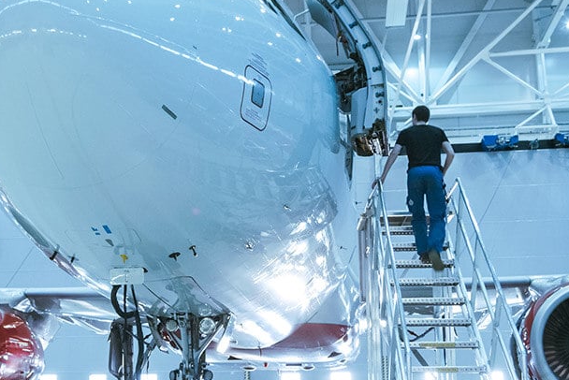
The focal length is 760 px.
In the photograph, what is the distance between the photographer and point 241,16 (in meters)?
4.28

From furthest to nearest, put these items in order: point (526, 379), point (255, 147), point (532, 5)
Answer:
point (532, 5) → point (526, 379) → point (255, 147)

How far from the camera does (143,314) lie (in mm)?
5919

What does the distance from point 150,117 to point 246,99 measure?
1.97 feet

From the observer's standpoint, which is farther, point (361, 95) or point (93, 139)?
point (361, 95)

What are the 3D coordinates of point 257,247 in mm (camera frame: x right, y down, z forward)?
(-177, 377, 4927)

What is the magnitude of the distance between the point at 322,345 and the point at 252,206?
21.1 ft

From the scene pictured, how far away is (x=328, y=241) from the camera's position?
6.38m

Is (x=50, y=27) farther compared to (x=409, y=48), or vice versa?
(x=409, y=48)

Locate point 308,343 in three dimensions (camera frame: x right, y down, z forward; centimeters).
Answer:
(31, 205, 1011)

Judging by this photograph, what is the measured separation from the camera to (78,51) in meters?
3.46

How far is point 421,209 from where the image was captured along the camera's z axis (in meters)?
6.05

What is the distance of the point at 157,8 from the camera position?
371cm

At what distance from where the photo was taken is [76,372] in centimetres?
2041

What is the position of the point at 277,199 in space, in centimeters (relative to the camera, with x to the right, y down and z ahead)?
(-5, 6, 466)

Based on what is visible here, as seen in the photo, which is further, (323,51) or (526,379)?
(323,51)

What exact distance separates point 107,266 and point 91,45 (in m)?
1.67

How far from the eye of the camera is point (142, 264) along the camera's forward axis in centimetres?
466

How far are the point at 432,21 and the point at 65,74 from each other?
61.3 ft

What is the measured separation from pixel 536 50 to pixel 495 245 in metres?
5.05

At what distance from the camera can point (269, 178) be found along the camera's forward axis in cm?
442

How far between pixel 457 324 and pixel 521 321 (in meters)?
1.78

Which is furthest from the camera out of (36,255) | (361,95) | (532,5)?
(36,255)
